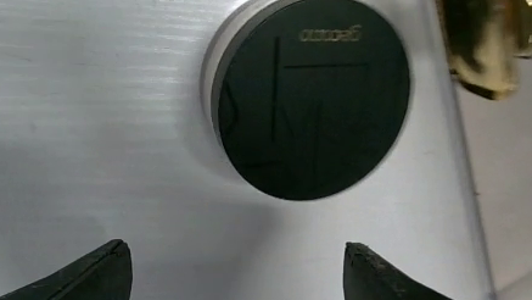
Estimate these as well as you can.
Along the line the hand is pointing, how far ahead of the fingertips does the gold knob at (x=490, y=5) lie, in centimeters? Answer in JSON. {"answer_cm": 3.3}
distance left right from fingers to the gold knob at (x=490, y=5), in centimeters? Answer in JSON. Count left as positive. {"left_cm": -6.5}
